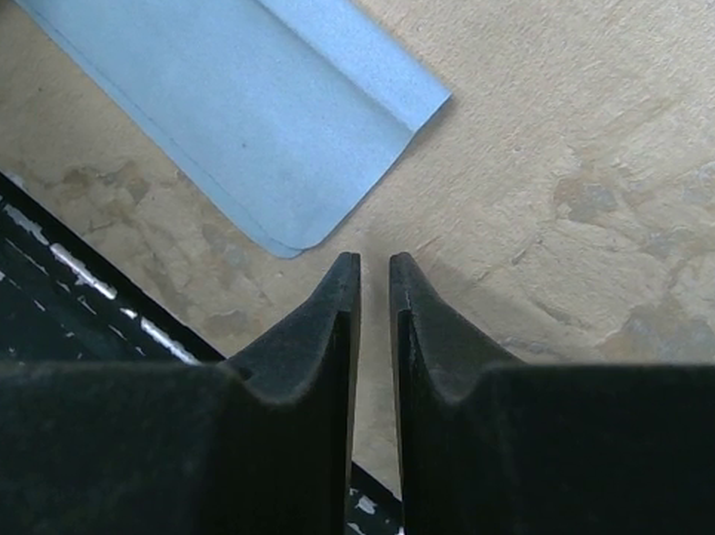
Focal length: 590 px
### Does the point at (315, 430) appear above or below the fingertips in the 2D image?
Below.

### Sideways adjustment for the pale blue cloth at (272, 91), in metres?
Left: 0.029 m.

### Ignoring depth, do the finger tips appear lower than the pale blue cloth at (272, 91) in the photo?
Yes.

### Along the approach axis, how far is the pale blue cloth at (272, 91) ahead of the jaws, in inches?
Approx. 1.8 in.

